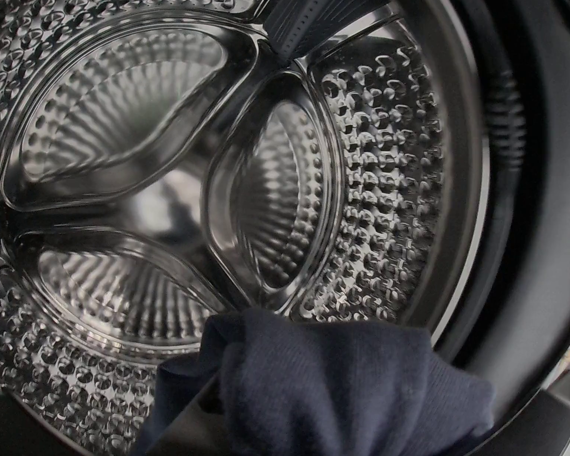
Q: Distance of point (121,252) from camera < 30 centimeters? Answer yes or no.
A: Yes
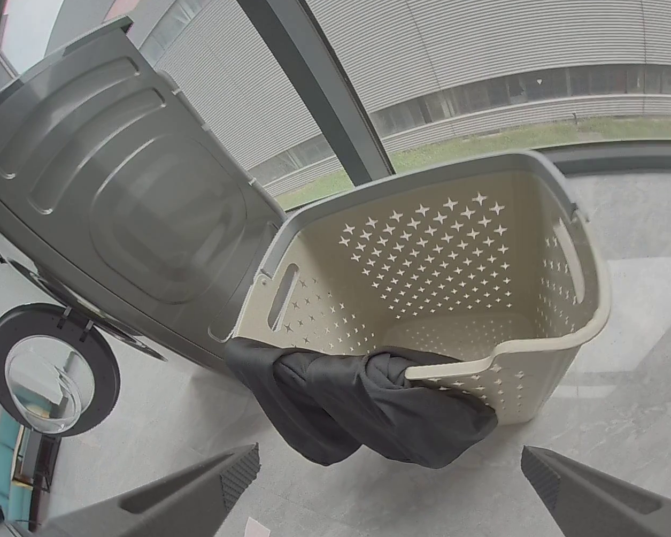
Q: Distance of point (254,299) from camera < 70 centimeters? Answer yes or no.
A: Yes
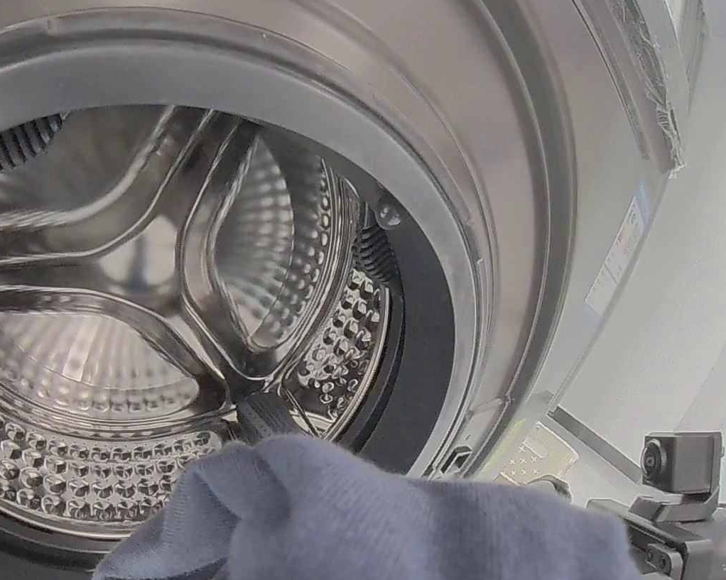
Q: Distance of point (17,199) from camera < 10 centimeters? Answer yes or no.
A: No
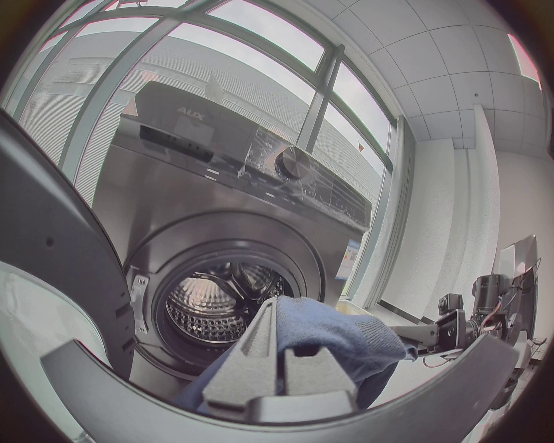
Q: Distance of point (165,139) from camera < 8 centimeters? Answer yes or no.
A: No
